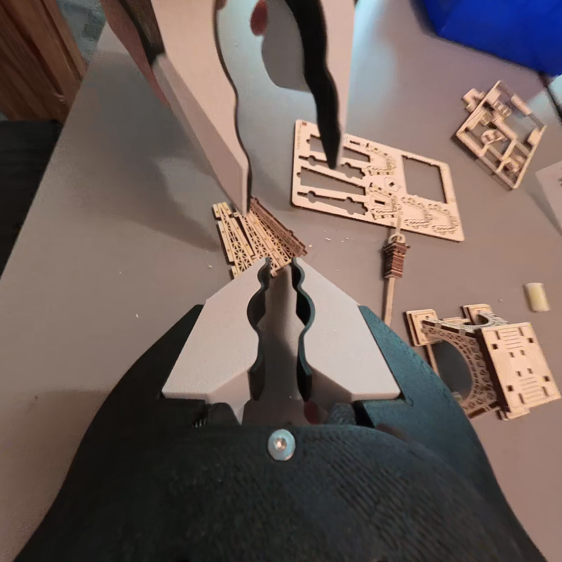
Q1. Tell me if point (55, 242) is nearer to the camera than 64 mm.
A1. no

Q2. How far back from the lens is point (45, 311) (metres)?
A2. approximately 0.121 m

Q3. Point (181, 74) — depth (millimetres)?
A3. approximately 80 mm

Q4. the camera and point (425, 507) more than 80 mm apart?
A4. no

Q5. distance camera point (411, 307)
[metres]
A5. approximately 0.182 m

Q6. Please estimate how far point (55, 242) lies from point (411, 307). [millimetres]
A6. approximately 236 mm

